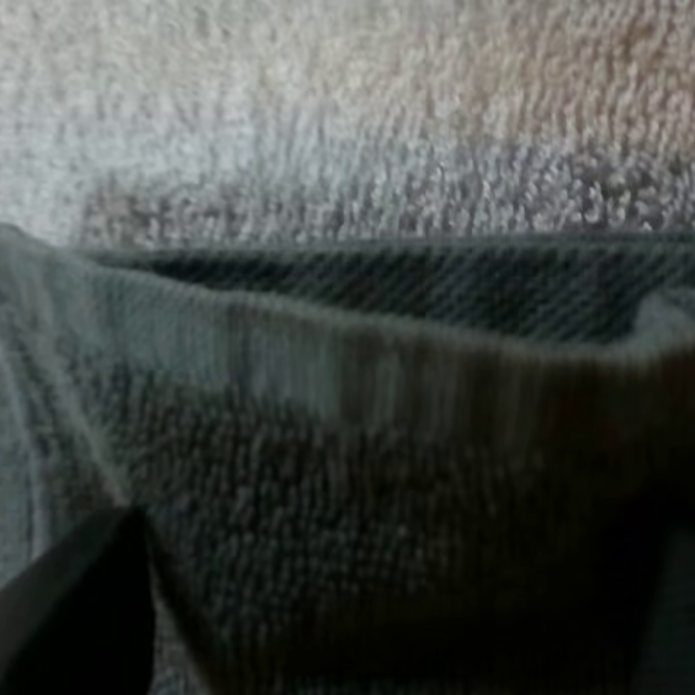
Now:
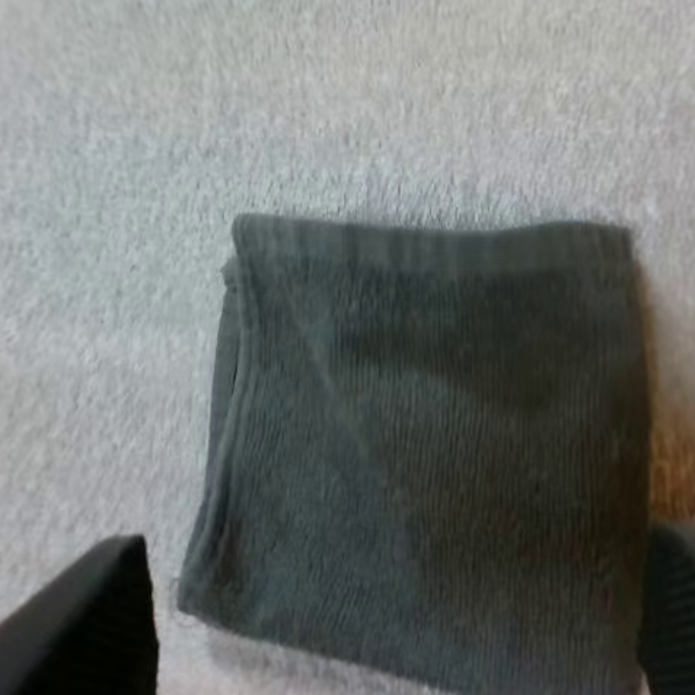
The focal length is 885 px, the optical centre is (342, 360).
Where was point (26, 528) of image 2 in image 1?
out of view
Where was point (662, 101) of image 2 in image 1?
out of view
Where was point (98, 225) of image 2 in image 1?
out of view
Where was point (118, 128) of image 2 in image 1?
out of view
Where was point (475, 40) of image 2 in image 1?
out of view
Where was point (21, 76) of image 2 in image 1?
out of view
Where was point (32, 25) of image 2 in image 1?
out of view
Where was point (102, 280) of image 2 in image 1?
out of view
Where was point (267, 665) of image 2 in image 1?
out of view
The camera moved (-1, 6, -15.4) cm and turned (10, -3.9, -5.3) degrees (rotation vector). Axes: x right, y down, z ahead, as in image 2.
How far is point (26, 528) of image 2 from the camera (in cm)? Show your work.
Same point in image 1: out of view, so can't triangulate
Estimated depth ~ 34.3 cm
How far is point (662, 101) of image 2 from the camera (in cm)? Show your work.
Same point in image 1: out of view, so can't triangulate
Estimated depth ~ 28.6 cm
